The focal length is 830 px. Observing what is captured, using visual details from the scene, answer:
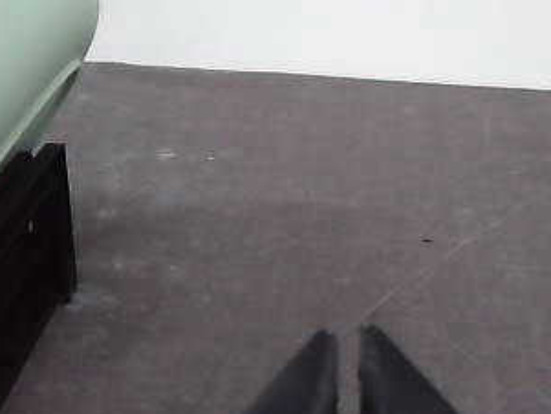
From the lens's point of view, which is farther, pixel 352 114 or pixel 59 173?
pixel 352 114

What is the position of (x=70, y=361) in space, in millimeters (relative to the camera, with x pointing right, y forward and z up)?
(-88, 373, -67)

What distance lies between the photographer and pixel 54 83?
0.968 feet

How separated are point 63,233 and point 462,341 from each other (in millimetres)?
194

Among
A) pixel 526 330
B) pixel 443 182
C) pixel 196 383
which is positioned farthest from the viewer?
pixel 443 182

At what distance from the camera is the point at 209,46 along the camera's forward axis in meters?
0.730

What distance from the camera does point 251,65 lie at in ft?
2.407

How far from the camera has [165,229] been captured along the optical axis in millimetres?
477

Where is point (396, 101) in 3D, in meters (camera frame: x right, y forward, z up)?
(0.100, 0.678, 0.087)

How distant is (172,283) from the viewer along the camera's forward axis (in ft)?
1.411

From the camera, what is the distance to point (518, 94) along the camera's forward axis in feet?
2.327

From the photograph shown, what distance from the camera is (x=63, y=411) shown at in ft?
1.133

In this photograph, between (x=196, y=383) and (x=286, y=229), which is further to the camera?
(x=286, y=229)

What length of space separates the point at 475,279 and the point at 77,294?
7.99 inches

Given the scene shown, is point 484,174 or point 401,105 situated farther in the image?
point 401,105

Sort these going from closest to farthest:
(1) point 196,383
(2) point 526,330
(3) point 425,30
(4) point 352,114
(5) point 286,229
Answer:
(1) point 196,383 → (2) point 526,330 → (5) point 286,229 → (4) point 352,114 → (3) point 425,30

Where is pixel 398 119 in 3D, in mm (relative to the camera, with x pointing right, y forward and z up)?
(96, 643, 68)

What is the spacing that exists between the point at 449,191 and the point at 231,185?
0.141 m

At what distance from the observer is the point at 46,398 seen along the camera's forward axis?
352mm

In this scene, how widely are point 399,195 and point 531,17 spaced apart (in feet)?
0.886

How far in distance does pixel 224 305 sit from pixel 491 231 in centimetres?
17.1

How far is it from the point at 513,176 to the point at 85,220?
0.280m

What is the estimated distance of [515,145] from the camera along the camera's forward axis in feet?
1.980
